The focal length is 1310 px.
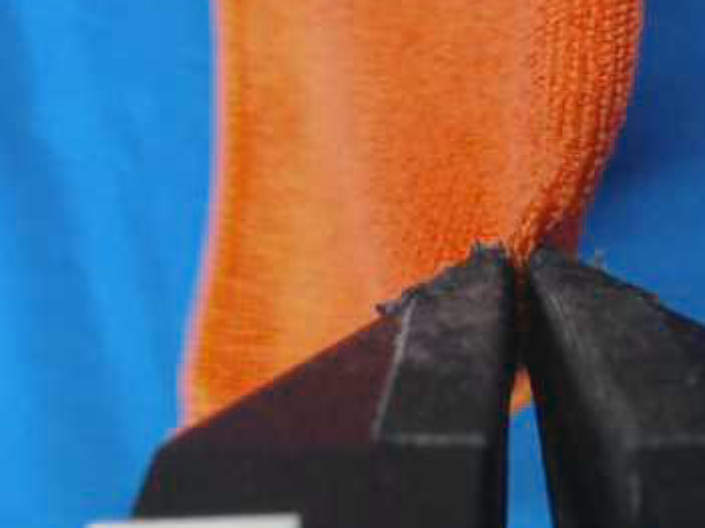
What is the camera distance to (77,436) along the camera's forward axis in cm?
31.3

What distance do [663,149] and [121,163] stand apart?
13.0 cm

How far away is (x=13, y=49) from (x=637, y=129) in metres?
0.158

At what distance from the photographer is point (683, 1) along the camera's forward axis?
29.9 cm

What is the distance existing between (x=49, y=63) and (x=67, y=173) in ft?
0.093

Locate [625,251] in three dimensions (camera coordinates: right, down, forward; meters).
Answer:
(0.062, -0.003, 0.294)

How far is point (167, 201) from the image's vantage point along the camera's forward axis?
315mm

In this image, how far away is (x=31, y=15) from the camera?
1.097 ft

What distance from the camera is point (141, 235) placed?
1.043 feet

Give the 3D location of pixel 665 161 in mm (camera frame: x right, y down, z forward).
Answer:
(72, -23, 295)

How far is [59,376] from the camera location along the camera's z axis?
0.318m

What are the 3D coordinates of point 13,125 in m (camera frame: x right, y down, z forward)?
(-0.084, -0.035, 0.333)

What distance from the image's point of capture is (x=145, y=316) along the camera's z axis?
314 millimetres

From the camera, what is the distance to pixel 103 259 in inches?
12.65

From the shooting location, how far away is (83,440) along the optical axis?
12.29 inches
